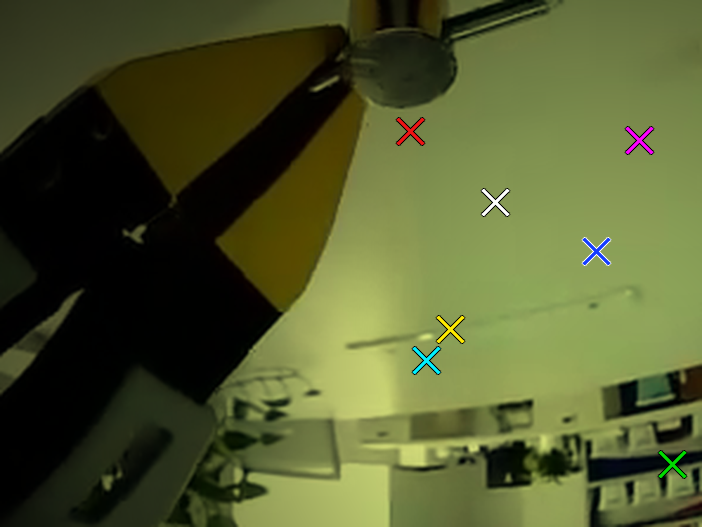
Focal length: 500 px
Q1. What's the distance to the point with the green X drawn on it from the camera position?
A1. 376.1cm.

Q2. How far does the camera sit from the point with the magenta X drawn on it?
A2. 18.8cm.

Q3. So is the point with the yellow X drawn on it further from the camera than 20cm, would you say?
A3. Yep.

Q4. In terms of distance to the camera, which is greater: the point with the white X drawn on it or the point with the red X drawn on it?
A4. The point with the white X drawn on it.

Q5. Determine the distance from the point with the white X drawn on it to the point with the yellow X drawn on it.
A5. 24.1cm.

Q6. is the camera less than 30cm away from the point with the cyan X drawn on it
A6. Nope.

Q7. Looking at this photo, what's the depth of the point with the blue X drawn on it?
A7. 29.7cm.

